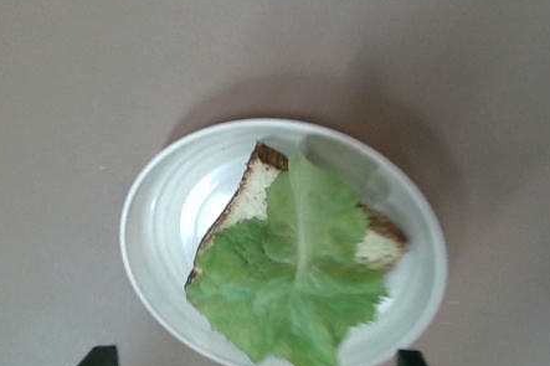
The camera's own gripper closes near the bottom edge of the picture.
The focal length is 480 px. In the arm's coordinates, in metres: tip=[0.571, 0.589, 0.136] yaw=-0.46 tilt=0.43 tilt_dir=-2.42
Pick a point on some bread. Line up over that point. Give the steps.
Bread: at (253, 190)
Where the gripper would land: (299, 224)
Offset right in the picture ≈ -0.033 m
Offset up in the picture ≈ -0.006 m, ignoring height (the point only appears above the landing spot because of the viewpoint)
Picture right, in the arm's axes = (cos(yaw), sin(yaw)) = (cos(-0.46), sin(-0.46)) = (0.896, -0.444)
Picture up, in the arm's axes = (-sin(yaw), cos(yaw)) = (0.444, 0.896)
Move = offset right · picture right + offset up · picture up = -0.033 · (0.896, -0.444) + (-0.006) · (0.444, 0.896) = (-0.032, 0.009) m
Target = tip + move = (0.571, 0.589) + (-0.032, 0.009) = (0.539, 0.598) m
Length of the move = √((-0.032)² + 0.009²) = 0.033 m
Lined up before the move (within 0.02 m)? 0.033 ≥ 0.02, so no
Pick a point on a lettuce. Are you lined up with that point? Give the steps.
Lettuce: at (291, 284)
Where the gripper would land: (299, 224)
Offset right in the picture ≈ -0.002 m
Offset up in the picture ≈ -0.029 m
Picture right, in the arm's axes = (cos(yaw), sin(yaw)) = (cos(-0.46), sin(-0.46)) = (0.896, -0.444)
Picture up, in the arm's axes = (-sin(yaw), cos(yaw)) = (0.444, 0.896)
Move = offset right · picture right + offset up · picture up = -0.002 · (0.896, -0.444) + (-0.029) · (0.444, 0.896) = (-0.015, -0.025) m
Target = tip + move = (0.571, 0.589) + (-0.015, -0.025) = (0.556, 0.564) m
Length of the move = √((-0.015)² + (-0.025)²) = 0.029 m
Lined up (within 0.02 m)? 0.029 ≥ 0.02, so no
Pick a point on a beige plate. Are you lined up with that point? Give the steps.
Beige plate: at (159, 245)
Where the gripper would land: (299, 224)
Offset right in the picture ≈ -0.099 m
Offset up in the picture ≈ -0.056 m
Picture right, in the arm's axes = (cos(yaw), sin(yaw)) = (cos(-0.46), sin(-0.46)) = (0.896, -0.444)
Picture up, in the arm's axes = (-sin(yaw), cos(yaw)) = (0.444, 0.896)
Move = offset right · picture right + offset up · picture up = -0.099 · (0.896, -0.444) + (-0.056) · (0.444, 0.896) = (-0.114, -0.006) m
Target = tip + move = (0.571, 0.589) + (-0.114, -0.006) = (0.457, 0.583) m
Length of the move = √((-0.114)² + (-0.006)²) = 0.114 m
Lined up (within 0.02 m)? 0.114 ≥ 0.02, so no
